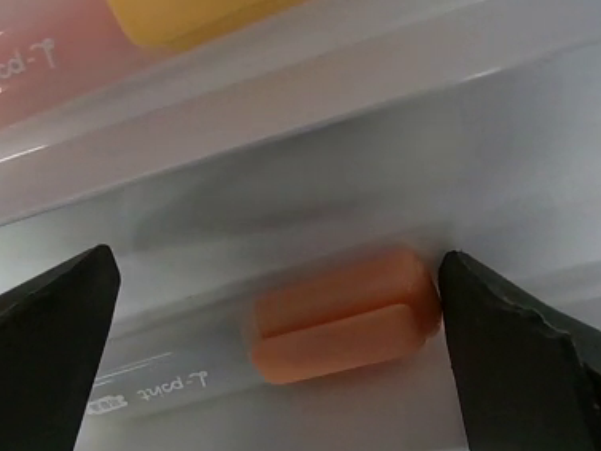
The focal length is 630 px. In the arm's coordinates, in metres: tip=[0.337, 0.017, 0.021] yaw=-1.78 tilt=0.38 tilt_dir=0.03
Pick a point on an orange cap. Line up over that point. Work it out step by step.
Orange cap: at (372, 311)
Spot straight below the gripper: (279, 253)
Gap right in the picture ~ 0.022 m
Gap up in the picture ~ -0.003 m
Picture right, in the arm's axes = (cos(yaw), sin(yaw)) = (cos(-1.78), sin(-1.78)) = (-0.208, -0.978)
Picture up, in the arm's axes = (-sin(yaw), cos(yaw)) = (0.978, -0.208)
Move = gap right * picture right + gap up * picture up = 0.022 * (-0.208, -0.978) + (-0.003) * (0.978, -0.208) = (-0.008, -0.021) m
New position = tip + move = (0.337, 0.017) + (-0.008, -0.021) = (0.329, -0.004) m
Length of the move = sqrt((-0.008)**2 + (-0.021)**2) = 0.022 m
Lined up to begin with (within 0.02 m)? 0.022 >= 0.02, so no
